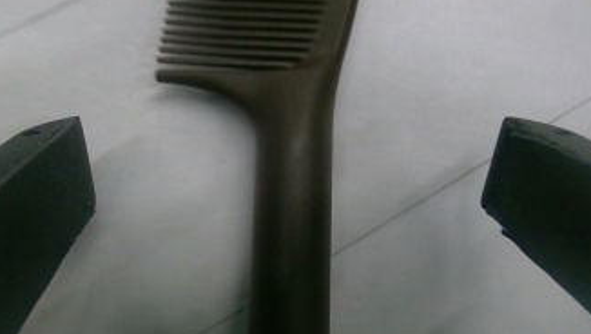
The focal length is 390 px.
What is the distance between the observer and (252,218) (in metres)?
0.103

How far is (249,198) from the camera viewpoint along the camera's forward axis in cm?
10.3

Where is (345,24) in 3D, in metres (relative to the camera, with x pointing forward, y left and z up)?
(0.107, -0.013, 0.038)

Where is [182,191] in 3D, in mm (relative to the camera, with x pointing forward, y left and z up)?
(101, 30, -6)

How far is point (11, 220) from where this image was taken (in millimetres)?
58

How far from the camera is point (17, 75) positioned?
97mm

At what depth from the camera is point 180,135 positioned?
10.2 cm

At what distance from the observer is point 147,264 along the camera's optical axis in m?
0.098

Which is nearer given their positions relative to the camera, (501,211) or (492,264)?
(501,211)

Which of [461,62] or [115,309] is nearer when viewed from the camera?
[115,309]

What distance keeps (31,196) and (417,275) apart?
93 millimetres

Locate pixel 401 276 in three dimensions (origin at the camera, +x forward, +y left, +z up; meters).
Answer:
(0.108, -0.028, -0.029)

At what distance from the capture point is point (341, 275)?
0.345ft

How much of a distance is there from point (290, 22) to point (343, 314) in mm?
78

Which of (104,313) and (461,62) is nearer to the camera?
(104,313)

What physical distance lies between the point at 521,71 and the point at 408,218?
0.055 meters

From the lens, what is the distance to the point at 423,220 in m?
0.110

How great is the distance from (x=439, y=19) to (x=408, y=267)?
0.071 m

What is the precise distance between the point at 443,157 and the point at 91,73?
3.86 inches

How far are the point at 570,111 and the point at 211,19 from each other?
0.105 m

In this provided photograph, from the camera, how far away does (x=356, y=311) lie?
105mm
